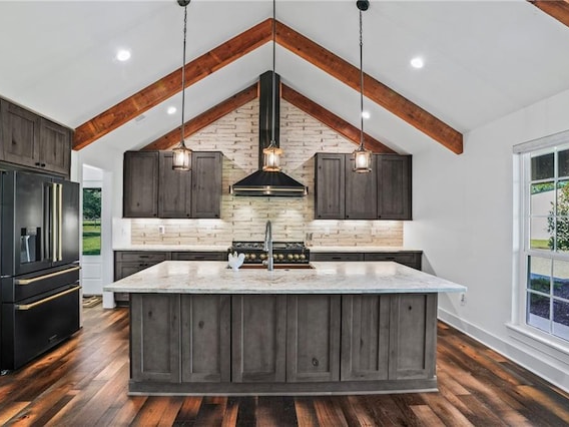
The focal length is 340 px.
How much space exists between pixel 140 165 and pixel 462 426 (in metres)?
5.25

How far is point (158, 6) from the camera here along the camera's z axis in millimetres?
3038

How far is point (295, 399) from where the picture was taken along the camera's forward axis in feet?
8.79

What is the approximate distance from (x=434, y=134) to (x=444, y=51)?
137 centimetres

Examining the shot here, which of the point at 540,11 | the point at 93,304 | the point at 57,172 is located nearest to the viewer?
the point at 540,11

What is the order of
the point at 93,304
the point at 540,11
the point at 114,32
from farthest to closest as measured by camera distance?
the point at 93,304 > the point at 114,32 > the point at 540,11

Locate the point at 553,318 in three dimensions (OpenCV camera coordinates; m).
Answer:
(2.47, 0.96, 3.20)

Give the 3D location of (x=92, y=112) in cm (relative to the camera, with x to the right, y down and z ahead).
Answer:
(-229, -120, 403)

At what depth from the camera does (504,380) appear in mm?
3027

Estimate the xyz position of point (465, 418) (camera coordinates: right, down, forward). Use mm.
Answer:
(1278, 1449, 2451)

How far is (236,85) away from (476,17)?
3.53 m

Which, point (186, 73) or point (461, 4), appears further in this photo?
point (186, 73)

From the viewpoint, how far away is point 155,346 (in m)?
2.69

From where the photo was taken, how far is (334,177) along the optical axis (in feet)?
18.8

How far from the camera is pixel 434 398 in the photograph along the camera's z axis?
2.72 m

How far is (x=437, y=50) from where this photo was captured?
10.7 ft

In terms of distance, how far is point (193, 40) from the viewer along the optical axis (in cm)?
371

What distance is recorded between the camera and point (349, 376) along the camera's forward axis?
9.11ft

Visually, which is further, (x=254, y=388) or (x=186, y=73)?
(x=186, y=73)

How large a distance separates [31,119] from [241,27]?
247 cm

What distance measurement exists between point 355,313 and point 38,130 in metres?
3.62

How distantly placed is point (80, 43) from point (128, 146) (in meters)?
2.48

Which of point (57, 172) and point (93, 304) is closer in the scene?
point (57, 172)
